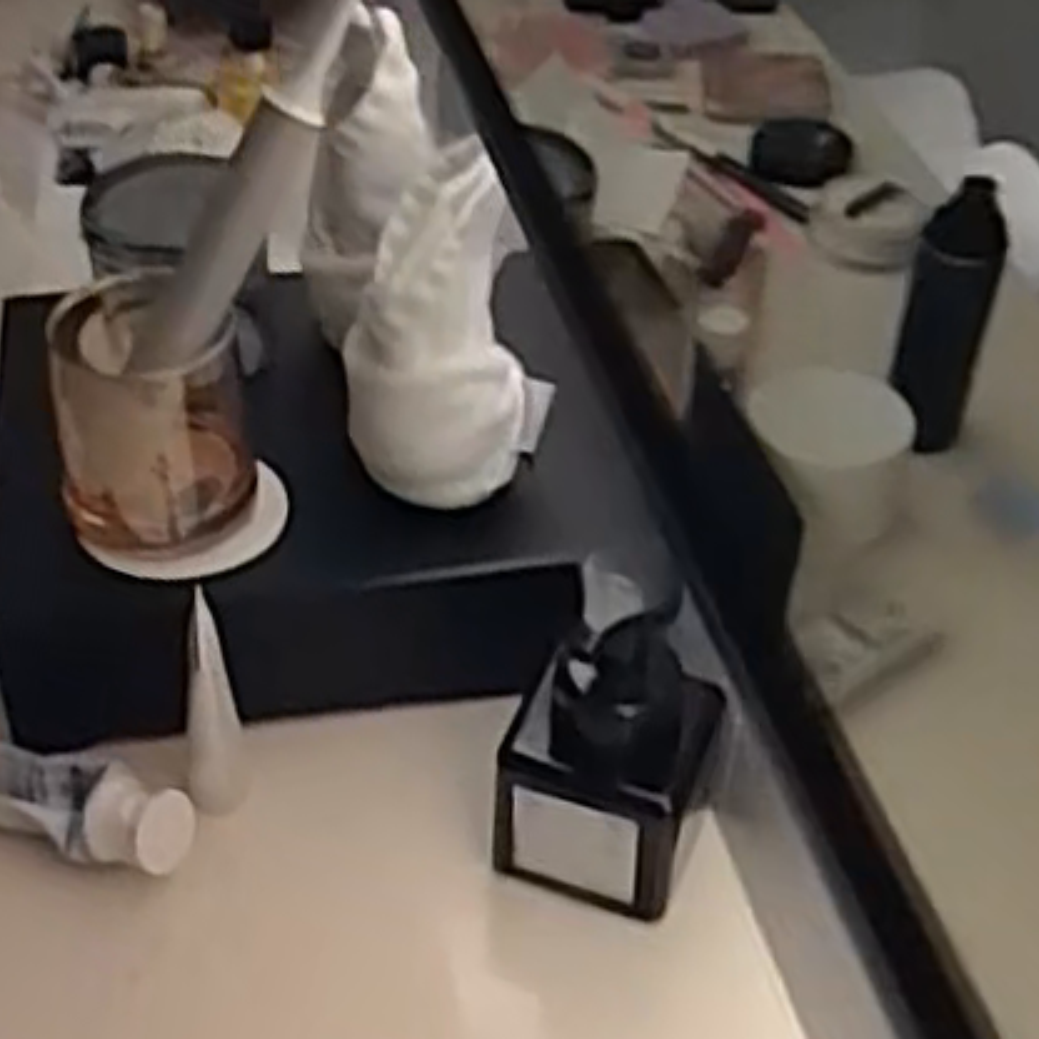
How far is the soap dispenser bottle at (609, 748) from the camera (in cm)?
57.0
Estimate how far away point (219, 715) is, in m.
0.598
